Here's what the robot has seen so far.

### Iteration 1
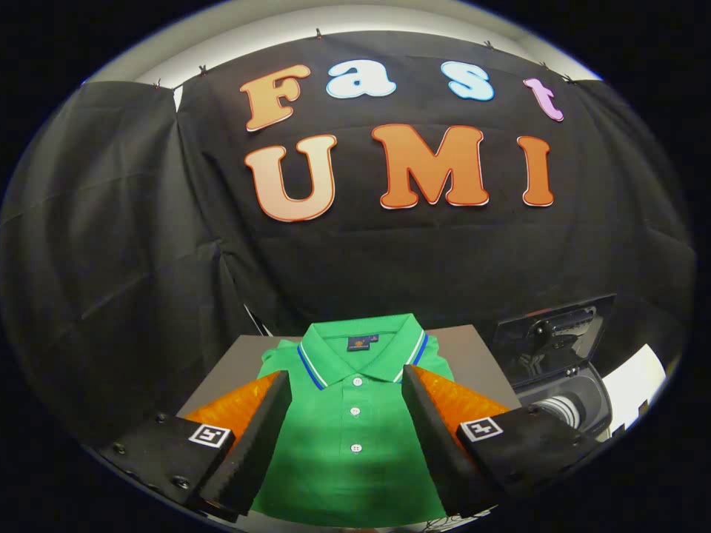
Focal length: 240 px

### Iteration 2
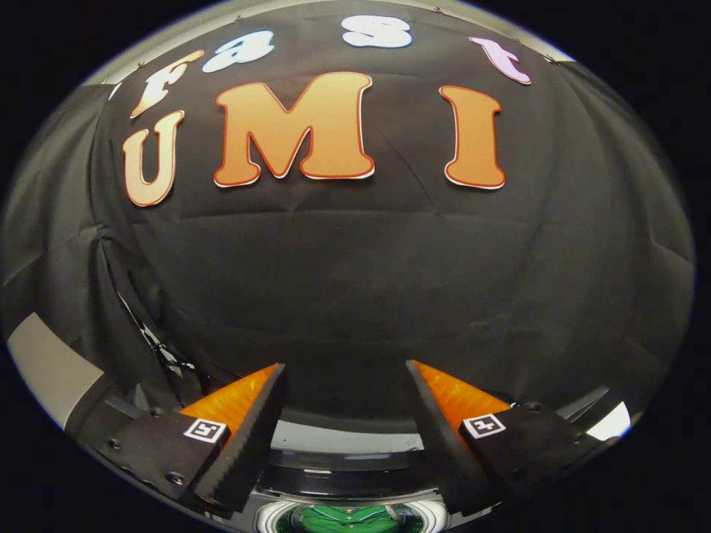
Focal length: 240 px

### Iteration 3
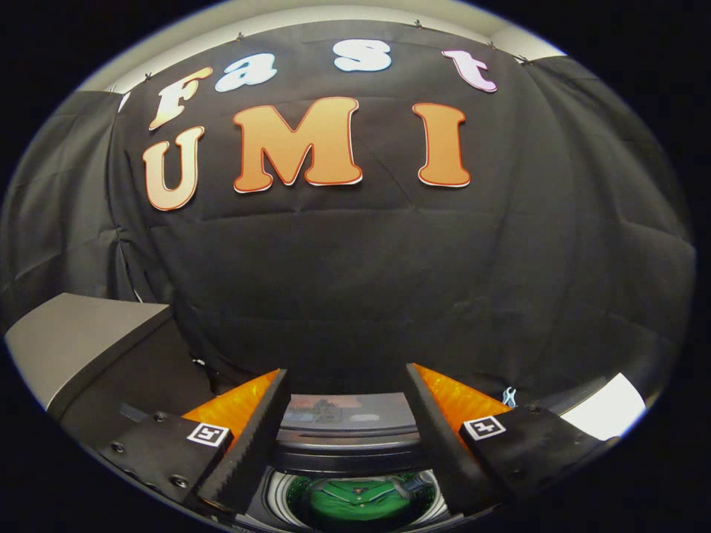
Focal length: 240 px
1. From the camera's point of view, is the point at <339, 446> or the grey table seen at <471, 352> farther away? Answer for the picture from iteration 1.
The grey table seen at <471, 352>.
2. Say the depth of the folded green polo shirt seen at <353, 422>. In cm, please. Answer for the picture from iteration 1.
17.5 centimeters.
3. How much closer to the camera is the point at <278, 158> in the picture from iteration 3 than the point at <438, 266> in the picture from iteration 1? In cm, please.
22.6 centimeters.
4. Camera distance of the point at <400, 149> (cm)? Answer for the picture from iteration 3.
59.4 centimeters.
